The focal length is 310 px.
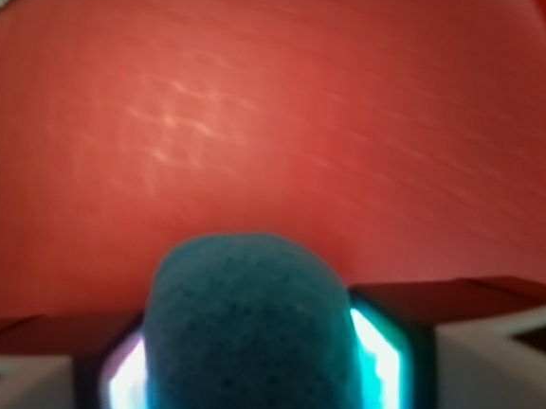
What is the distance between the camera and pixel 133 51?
0.223 ft

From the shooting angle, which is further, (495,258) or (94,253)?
(495,258)

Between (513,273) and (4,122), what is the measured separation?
0.457 feet

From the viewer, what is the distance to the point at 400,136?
8.3cm

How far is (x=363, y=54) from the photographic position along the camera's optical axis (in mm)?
80

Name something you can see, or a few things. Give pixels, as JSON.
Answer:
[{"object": "ball", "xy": [252, 335]}]

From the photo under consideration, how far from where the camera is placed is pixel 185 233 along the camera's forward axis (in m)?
0.071

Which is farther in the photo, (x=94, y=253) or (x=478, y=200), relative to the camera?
(x=478, y=200)

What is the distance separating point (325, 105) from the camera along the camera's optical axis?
3.08 inches

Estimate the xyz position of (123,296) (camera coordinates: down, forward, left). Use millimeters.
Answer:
(21, 68, 34)

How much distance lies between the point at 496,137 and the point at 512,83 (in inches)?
0.74

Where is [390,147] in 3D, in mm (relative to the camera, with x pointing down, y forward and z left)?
(-15, 82, -30)

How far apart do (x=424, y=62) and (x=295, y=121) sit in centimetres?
4.1

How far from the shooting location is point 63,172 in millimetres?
65

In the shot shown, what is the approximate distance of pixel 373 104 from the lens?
81 millimetres

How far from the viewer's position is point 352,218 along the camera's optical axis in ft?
0.261

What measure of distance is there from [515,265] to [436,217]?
32 millimetres
